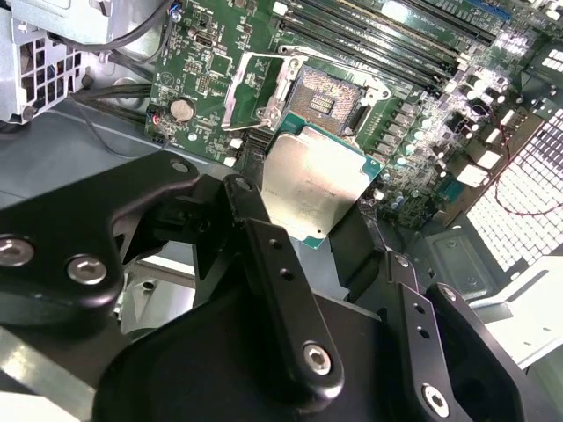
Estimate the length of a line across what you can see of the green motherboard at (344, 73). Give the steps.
Physical size ≈ 29.1 cm
Endpoints: (181, 18), (511, 129)
Size in the image = √((511 - 181)² + (129 - 18)²) = 348 px
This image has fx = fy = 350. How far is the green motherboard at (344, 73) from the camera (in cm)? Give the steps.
Distance = focal length × physical size / size in the image = 350 × 29.1 / 348 = 29.3 cm
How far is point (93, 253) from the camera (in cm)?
6.6
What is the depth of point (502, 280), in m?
0.264
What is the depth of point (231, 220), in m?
0.096
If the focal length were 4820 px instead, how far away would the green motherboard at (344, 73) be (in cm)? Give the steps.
Distance = focal length × physical size / size in the image = 4820 × 29.1 / 348 = 403.1 cm
